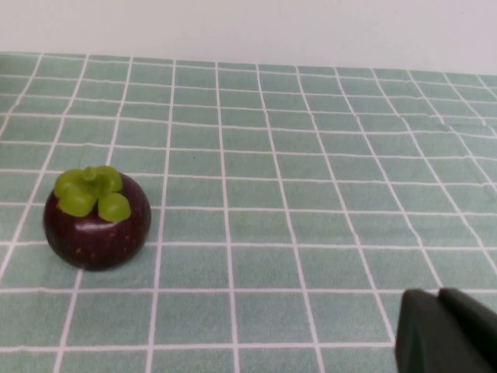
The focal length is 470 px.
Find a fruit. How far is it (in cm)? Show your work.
Location: (97, 214)
Endpoints: (96, 168), (96, 270)
Apparent size = 270 - 168 = 102 px
Actual size ≈ 6.3 cm
Depth = focal length · actual size / apparent size = 470 · 6.3 / 102 = 29.0 cm
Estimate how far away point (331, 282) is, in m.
0.326
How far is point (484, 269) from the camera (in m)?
0.352
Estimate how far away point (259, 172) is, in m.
0.413
